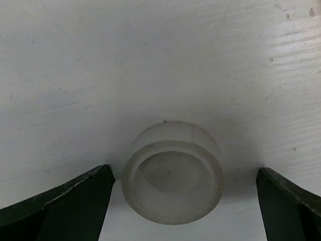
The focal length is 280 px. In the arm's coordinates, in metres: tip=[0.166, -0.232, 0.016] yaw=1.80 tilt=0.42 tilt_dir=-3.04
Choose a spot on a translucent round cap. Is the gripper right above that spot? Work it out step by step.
Translucent round cap: pixel (171, 183)
Spot straight below the gripper: (183, 172)
Gap right in the image ≈ -0.006 m
Gap up in the image ≈ -0.008 m
Image right, in the arm's axes = (cos(yaw), sin(yaw)) = (cos(1.80), sin(1.80)) = (-0.227, 0.974)
Image up, in the arm's axes = (-sin(yaw), cos(yaw)) = (-0.974, -0.227)
Move = gap right × image right + gap up × image up = -0.006 × (-0.227, 0.974) + (-0.008) × (-0.974, -0.227) = (0.009, -0.004) m
Target = tip + move = (0.166, -0.232) + (0.009, -0.004) = (0.175, -0.236) m
Length of the move = √(0.009² + (-0.004)²) = 0.010 m
Lined up (within 0.02 m)? 0.010 < 0.02, so yes
